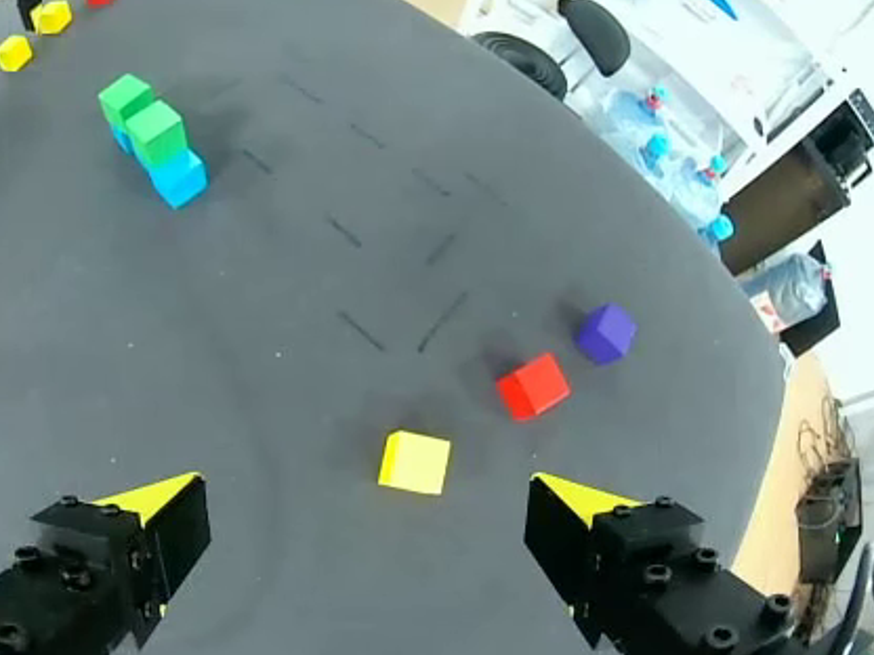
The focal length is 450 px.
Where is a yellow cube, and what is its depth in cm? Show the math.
Location: (414, 465)
Edge pixels: (408, 491), (421, 435)
Size in the image = √((421 - 408)² + (491 - 435)²) = 57 px
True size ≈ 3.1 cm
Distance from the camera = focal length × true size / size in the image = 450 × 3.1 / 57 = 24.5 cm
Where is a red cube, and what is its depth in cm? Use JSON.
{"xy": [534, 387], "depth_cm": 25.9}
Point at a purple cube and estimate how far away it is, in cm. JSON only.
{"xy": [606, 339], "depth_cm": 28.3}
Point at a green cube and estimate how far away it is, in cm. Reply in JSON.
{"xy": [129, 93], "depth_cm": 24.3}
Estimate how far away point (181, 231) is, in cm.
28.0
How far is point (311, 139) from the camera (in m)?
0.326
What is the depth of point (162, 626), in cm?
19.6
